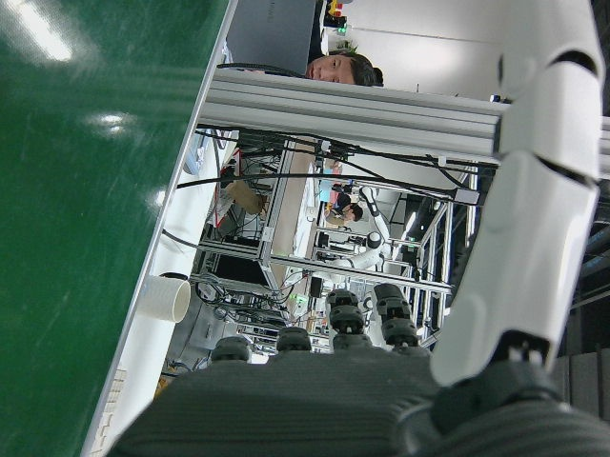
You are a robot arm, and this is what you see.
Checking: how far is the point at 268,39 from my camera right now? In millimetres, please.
1158 mm
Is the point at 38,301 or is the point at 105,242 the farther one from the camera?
The point at 105,242
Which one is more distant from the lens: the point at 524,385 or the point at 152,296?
The point at 152,296
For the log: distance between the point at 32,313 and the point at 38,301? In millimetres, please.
6 mm
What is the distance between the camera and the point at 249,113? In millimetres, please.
497 mm
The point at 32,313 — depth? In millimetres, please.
183 mm
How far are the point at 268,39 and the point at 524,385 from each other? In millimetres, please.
1221 mm
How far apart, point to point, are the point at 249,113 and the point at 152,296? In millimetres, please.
502 mm
